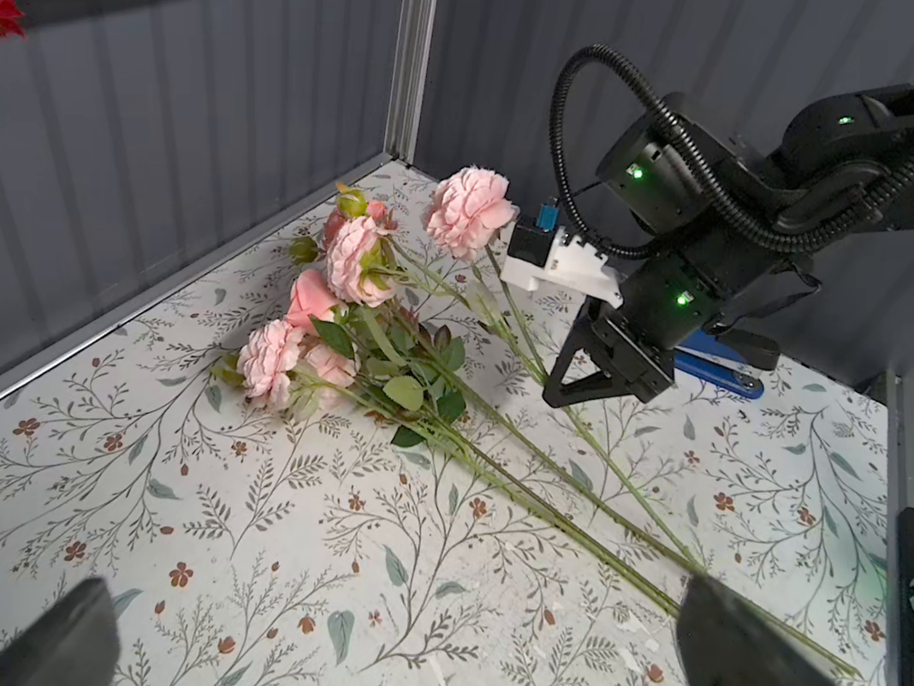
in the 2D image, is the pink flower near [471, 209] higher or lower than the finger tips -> In the 2D image, the pink flower near [471, 209] appears higher than the finger tips.
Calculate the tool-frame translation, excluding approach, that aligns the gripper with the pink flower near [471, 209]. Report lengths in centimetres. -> It's 6.1cm to the right and 7.1cm down.
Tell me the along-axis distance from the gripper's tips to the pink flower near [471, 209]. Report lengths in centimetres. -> Approx. 36.5cm.
